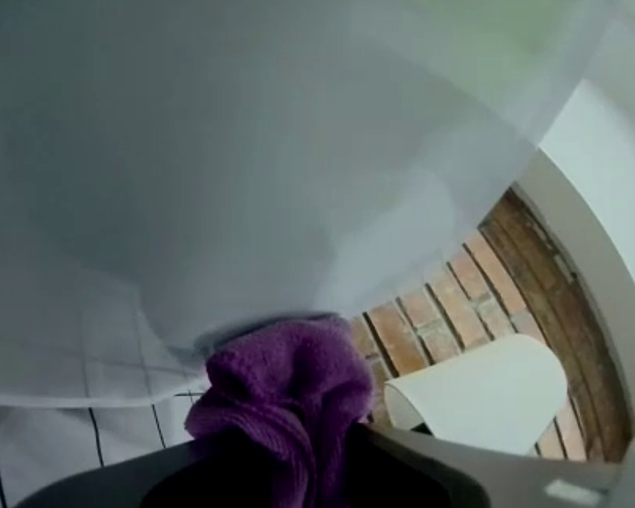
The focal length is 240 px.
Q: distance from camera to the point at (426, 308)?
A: about 14.1 inches
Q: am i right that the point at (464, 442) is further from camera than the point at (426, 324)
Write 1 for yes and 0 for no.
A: 0
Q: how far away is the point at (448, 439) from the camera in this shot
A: about 5.4 inches
